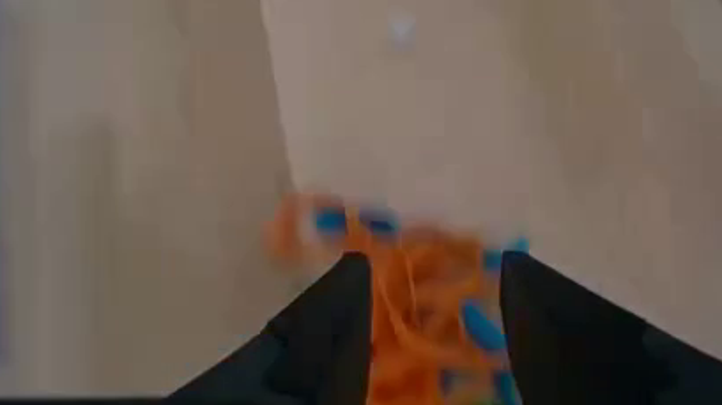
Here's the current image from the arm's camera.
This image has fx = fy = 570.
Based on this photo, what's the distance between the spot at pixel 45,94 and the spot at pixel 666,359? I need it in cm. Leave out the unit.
33.3

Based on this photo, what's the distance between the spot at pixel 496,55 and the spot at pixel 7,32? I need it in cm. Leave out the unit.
27.6

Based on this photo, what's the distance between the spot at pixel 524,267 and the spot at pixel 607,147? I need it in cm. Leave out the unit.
20.3

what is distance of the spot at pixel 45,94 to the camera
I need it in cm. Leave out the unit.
31.4

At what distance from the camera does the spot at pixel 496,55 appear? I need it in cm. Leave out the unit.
29.6

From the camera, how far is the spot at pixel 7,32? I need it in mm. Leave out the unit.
331

